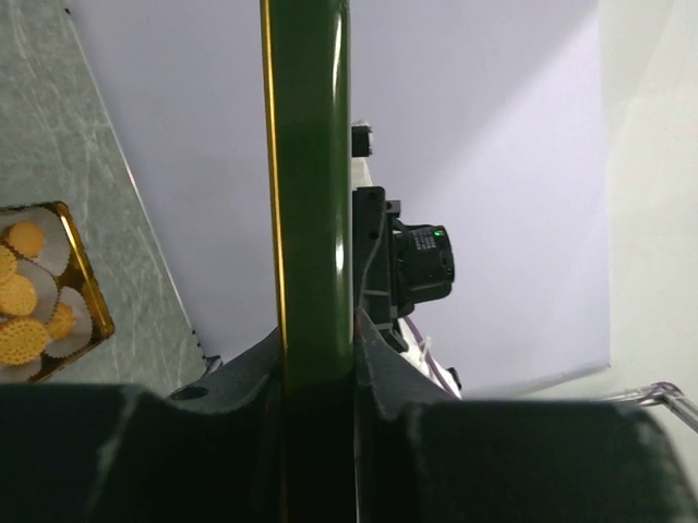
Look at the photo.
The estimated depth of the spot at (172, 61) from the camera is 751mm.
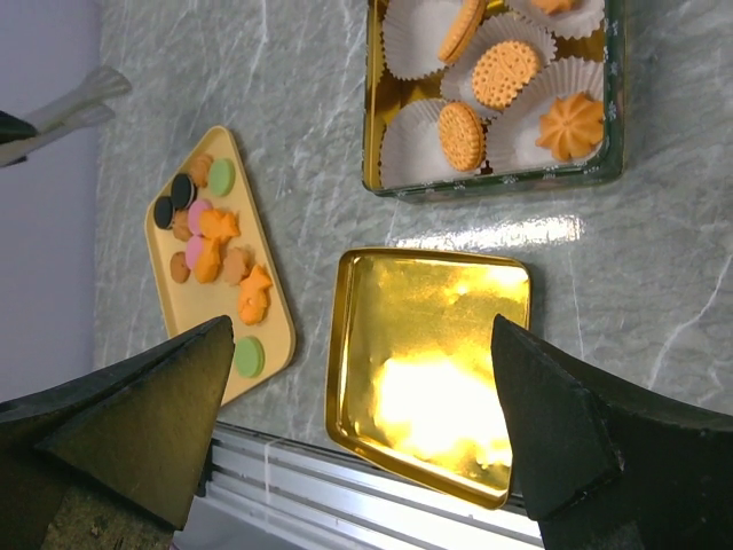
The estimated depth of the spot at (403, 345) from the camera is 373mm.
